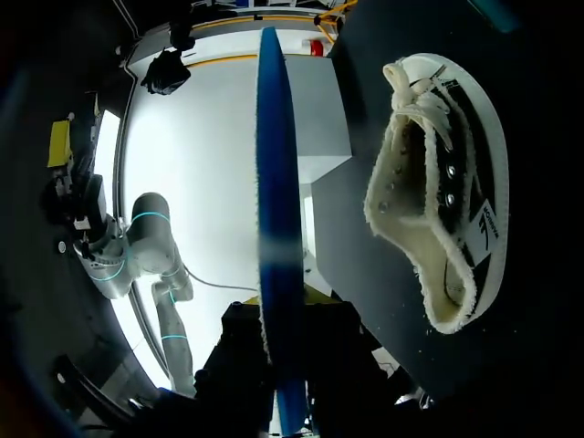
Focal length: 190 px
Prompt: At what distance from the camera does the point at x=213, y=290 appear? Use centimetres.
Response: around 155.9 cm

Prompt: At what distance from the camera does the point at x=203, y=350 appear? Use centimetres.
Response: around 159.0 cm

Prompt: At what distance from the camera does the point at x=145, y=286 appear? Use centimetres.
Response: around 152.2 cm

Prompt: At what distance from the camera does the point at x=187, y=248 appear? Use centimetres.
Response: around 150.2 cm

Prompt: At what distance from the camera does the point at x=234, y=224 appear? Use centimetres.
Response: around 154.4 cm

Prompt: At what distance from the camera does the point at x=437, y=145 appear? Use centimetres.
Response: around 8.4 cm

